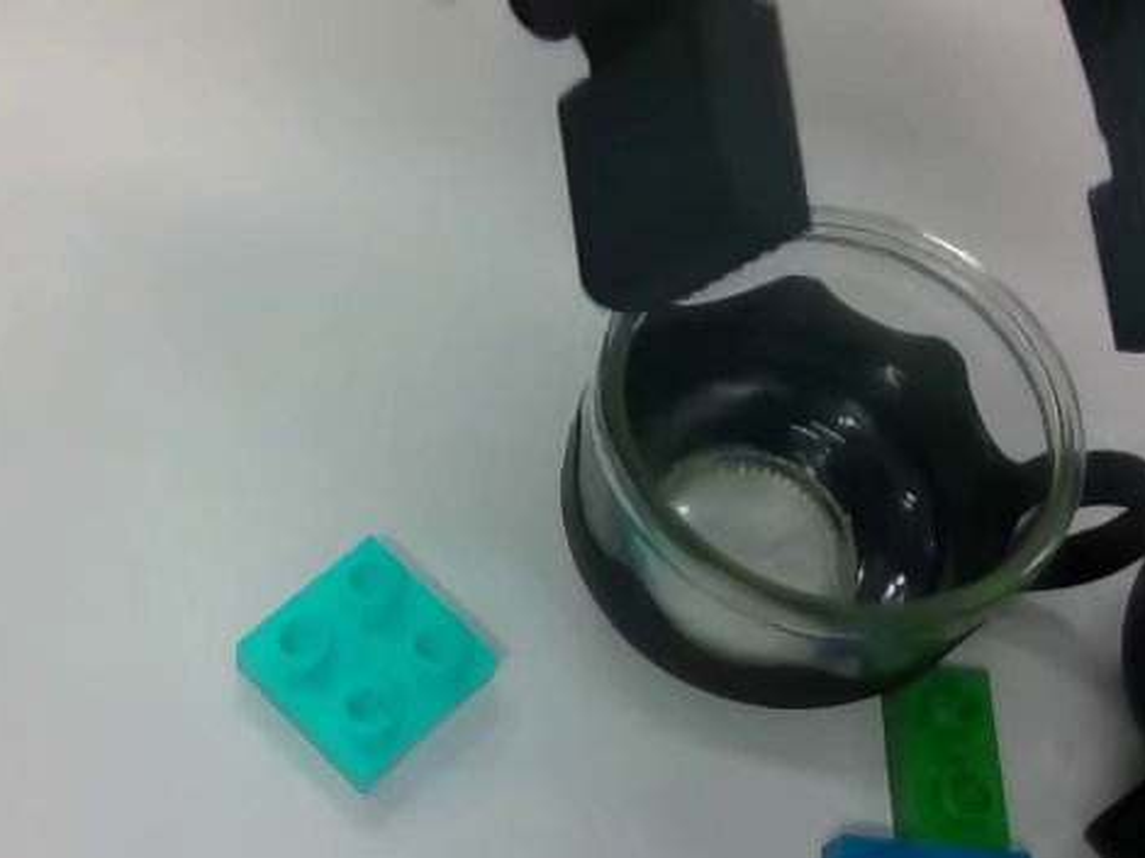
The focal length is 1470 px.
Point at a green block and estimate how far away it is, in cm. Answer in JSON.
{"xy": [939, 720], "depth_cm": 24.5}
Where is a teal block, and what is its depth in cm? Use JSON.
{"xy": [364, 659], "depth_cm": 23.8}
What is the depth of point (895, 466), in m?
0.256
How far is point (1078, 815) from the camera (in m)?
0.250
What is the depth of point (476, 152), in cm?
30.0
